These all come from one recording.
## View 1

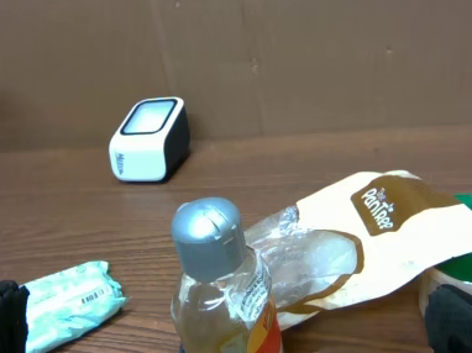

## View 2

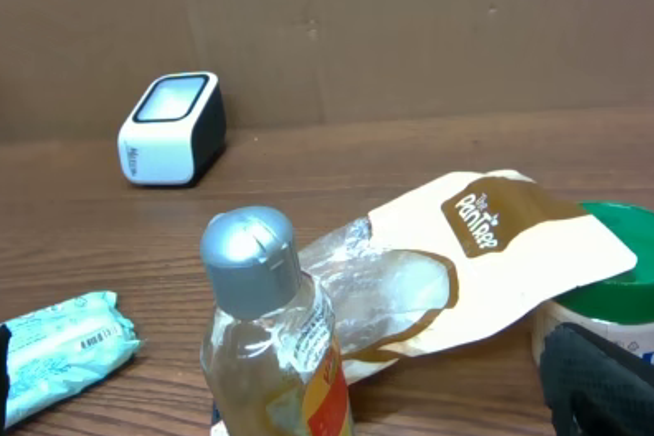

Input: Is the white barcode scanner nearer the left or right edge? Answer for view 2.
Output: left
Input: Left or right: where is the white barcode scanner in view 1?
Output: left
